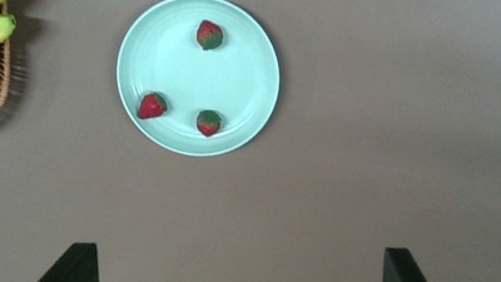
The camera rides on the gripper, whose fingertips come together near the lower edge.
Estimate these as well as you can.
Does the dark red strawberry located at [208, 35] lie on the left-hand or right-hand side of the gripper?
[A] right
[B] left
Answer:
[B] left
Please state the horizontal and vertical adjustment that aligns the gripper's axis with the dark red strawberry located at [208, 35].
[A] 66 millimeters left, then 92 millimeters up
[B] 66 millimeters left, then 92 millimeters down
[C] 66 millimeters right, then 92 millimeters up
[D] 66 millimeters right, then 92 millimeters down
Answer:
[A] 66 millimeters left, then 92 millimeters up
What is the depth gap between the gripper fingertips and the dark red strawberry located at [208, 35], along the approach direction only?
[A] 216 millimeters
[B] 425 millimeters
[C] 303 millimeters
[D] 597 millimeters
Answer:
[B] 425 millimeters
